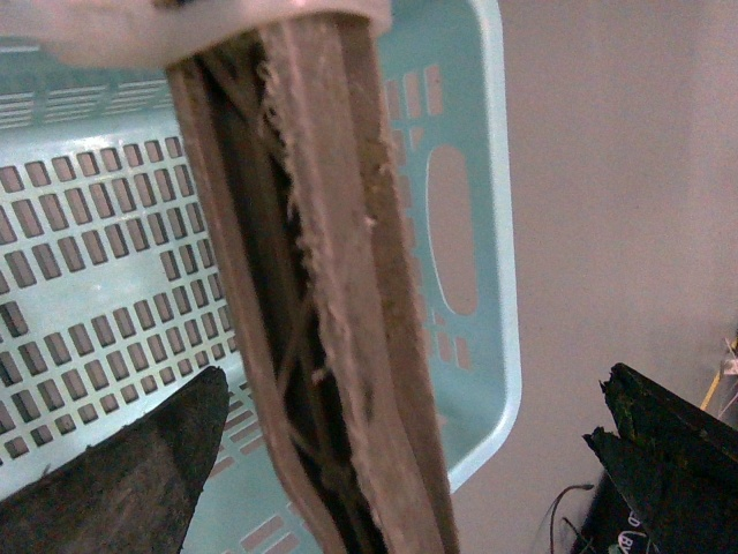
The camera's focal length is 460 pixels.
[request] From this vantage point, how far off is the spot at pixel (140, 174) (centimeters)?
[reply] approximately 29.9 cm
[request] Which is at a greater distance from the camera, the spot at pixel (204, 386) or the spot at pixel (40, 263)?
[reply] the spot at pixel (40, 263)
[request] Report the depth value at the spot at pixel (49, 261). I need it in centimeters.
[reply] approximately 27.8 cm
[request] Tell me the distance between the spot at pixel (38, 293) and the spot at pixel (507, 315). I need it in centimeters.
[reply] approximately 28.5 cm
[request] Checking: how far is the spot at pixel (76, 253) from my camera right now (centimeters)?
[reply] approximately 28.7 cm
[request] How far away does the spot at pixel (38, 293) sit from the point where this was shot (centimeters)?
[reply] approximately 27.7 cm
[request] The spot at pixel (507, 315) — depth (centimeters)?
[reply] approximately 27.9 cm
